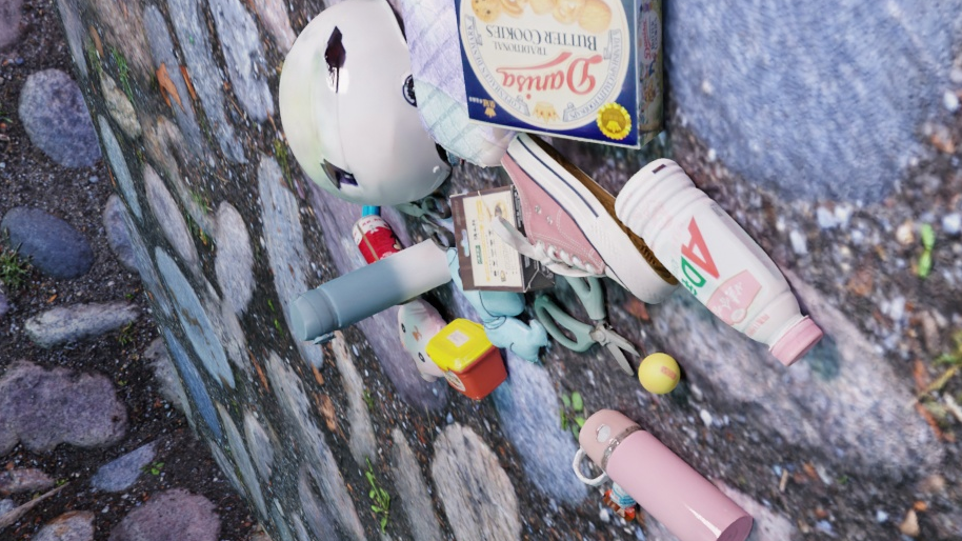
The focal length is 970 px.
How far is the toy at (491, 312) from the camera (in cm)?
115.5
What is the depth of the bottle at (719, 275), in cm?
79.4
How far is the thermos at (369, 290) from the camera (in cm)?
123.8
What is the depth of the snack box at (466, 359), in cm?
126.1
